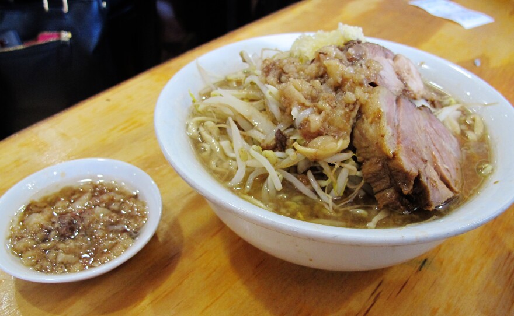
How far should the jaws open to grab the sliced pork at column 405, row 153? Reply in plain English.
I'd say 5.3 centimeters.
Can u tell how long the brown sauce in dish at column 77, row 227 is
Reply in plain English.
That's around 8.5 centimeters.
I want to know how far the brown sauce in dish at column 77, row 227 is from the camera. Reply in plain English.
Somewhere near 30.9 centimeters.
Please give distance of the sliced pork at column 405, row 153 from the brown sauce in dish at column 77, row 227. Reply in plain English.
I get 19.4 centimeters.
